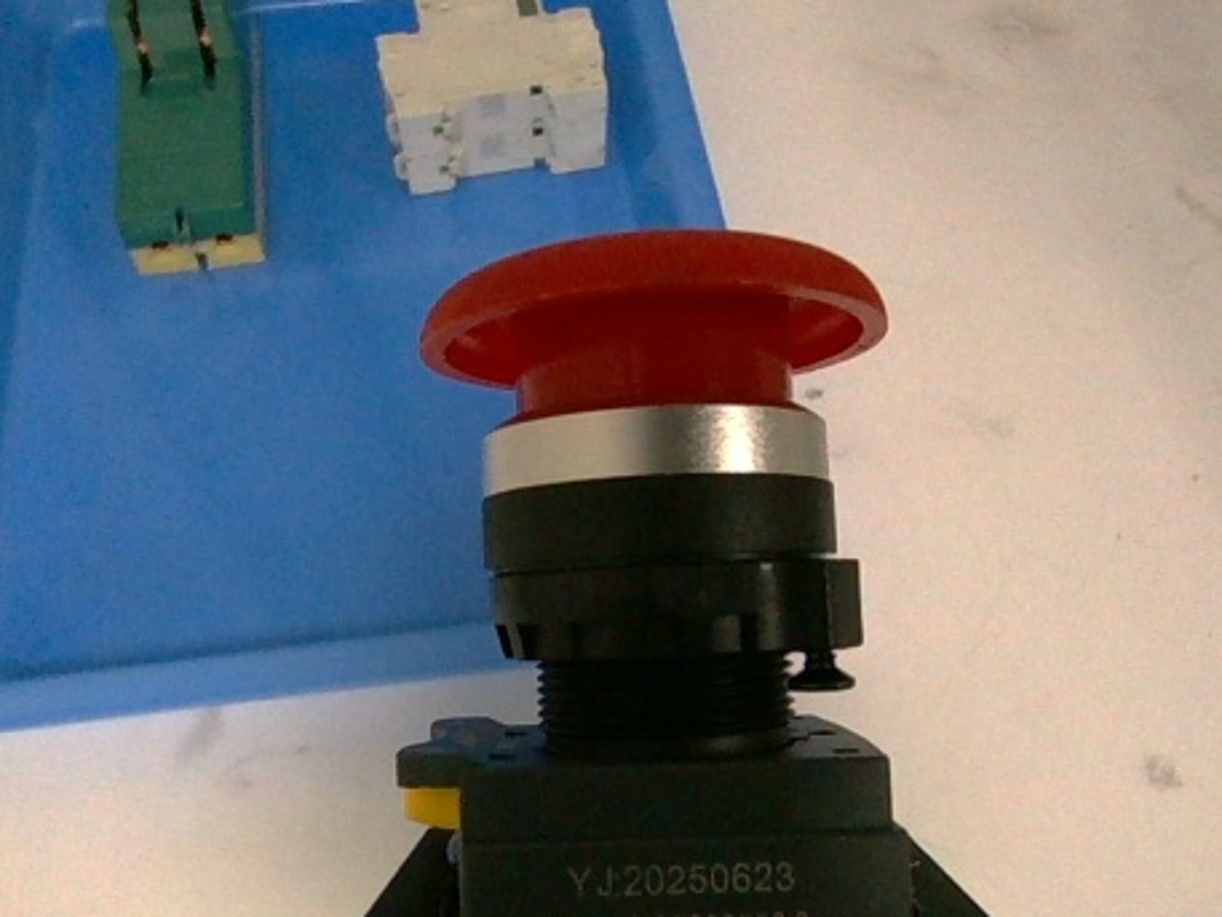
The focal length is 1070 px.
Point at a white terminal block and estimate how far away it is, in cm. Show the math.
Pixel: (487, 97)
Opposite edges: (385, 96), (602, 62)
Size in the image = √((602 - 385)² + (96 - 62)²) = 220 px
Actual size ≈ 7.4 cm
Depth = focal length · actual size / size in the image = 1070 · 7.4 / 220 = 36.0 cm
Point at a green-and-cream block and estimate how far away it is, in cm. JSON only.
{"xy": [185, 118], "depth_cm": 35.7}
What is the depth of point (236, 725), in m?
0.304
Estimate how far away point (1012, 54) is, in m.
0.423
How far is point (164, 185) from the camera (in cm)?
34.6
